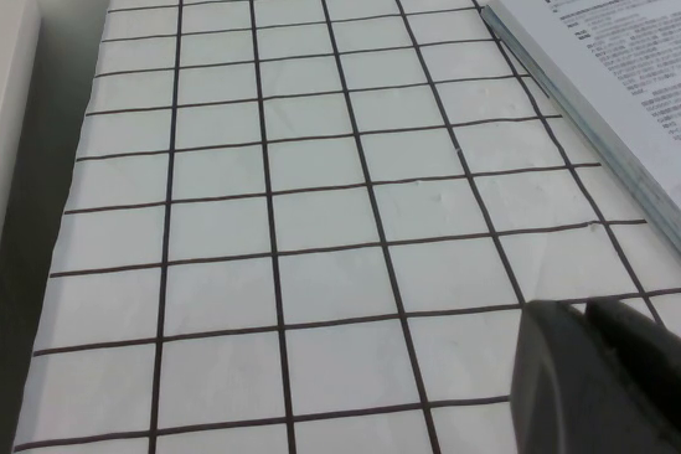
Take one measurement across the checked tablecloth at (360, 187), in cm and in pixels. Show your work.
Actual span ≈ 26.6 cm
Endpoints: (72, 187), (620, 187)
Span in pixels = 620 - 72 = 548 px
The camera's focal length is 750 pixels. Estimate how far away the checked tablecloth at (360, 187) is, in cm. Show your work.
Distance from the camera = focal length * actual span / span in pixels = 750 * 26.6 / 548 = 36.4 cm
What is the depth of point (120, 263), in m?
0.335
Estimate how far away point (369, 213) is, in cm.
35.3
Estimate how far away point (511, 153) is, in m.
0.383
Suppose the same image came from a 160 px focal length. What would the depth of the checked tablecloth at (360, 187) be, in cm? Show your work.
Distance from the camera = focal length * actual span / span in pixels = 160 * 26.6 / 548 = 7.8 cm
